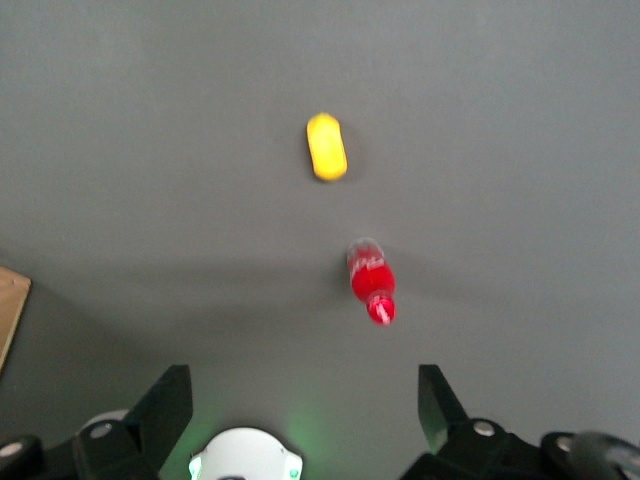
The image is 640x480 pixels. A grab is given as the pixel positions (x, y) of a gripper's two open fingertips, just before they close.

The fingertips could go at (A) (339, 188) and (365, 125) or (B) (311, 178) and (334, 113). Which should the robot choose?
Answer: B

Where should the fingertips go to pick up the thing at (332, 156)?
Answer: [[302, 153], [349, 142]]

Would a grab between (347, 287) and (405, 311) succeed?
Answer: Yes

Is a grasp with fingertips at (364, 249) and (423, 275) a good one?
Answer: No

